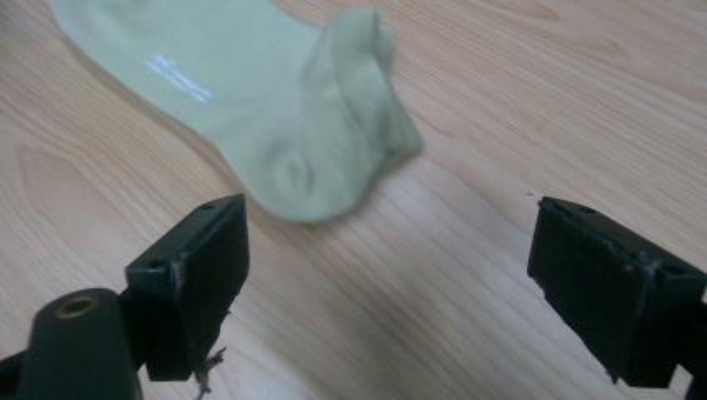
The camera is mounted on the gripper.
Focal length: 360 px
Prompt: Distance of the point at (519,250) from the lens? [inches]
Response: I'd say 5.8 inches.

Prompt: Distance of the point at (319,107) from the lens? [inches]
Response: I'd say 6.5 inches.

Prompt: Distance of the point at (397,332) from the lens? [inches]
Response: I'd say 5.3 inches.

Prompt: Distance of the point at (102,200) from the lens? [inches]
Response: I'd say 6.1 inches.

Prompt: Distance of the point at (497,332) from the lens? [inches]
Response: I'd say 5.3 inches.

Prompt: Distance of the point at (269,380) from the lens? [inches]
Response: I'd say 5.1 inches.

